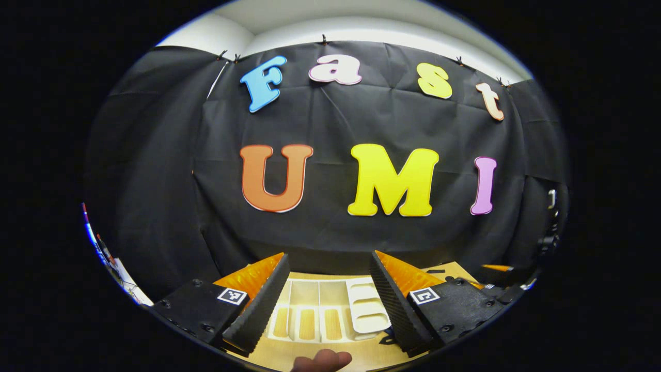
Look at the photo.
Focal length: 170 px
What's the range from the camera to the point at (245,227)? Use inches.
22.5 in from the camera.
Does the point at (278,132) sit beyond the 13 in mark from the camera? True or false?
True.
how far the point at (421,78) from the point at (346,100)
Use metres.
0.365 m
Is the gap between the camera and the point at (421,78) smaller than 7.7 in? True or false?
False.
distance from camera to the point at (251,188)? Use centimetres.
54.9 cm.
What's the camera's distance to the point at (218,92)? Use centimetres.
Roughly 49.7 cm.
